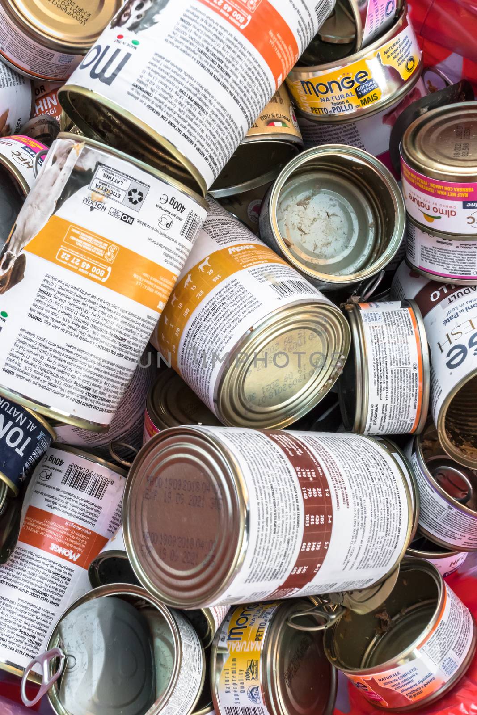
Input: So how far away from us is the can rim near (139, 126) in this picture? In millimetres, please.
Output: The camera is separated from the can rim near (139, 126) by 361 mm.
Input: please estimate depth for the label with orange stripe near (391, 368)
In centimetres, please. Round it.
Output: The label with orange stripe near (391, 368) sits 43 cm from the camera.
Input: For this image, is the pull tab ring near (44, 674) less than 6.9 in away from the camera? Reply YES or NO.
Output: NO
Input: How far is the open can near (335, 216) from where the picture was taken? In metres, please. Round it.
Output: Looking through the camera, the open can near (335, 216) is about 0.49 m away.
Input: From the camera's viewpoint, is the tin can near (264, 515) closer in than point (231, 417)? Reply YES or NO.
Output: YES
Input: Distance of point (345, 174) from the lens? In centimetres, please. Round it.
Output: The estimated depth of point (345, 174) from the camera is 49 cm.
